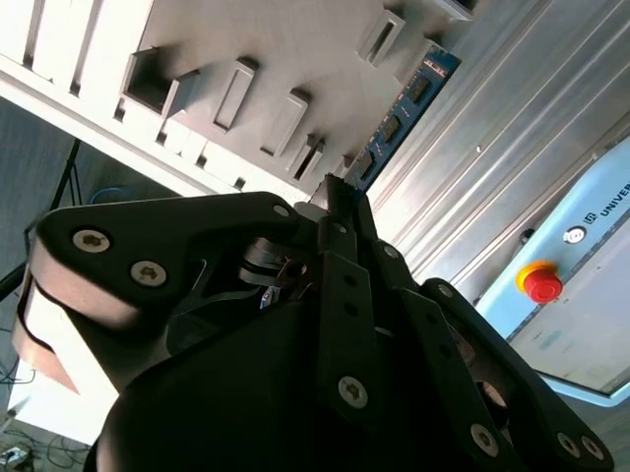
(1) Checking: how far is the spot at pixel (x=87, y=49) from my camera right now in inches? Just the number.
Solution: 12.3
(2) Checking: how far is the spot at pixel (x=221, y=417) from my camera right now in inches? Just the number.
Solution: 2.4
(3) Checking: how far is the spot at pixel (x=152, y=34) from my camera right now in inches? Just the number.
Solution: 11.7
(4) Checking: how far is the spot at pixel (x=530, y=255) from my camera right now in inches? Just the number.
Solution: 13.3
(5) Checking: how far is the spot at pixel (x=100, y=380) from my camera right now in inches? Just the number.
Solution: 2.7
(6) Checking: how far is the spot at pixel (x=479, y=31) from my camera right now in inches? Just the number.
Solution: 11.2
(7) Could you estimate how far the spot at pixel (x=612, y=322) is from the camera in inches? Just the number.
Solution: 15.0
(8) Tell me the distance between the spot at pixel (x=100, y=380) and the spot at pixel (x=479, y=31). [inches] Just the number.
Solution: 12.6
